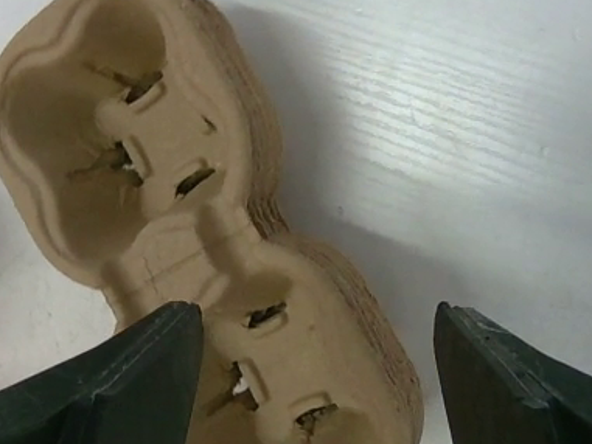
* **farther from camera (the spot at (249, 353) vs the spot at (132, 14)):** The spot at (249, 353)
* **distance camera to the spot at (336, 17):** 25.3cm
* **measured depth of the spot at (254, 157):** 20.8cm
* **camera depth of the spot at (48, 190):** 24.3cm
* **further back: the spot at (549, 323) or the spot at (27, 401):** The spot at (549, 323)
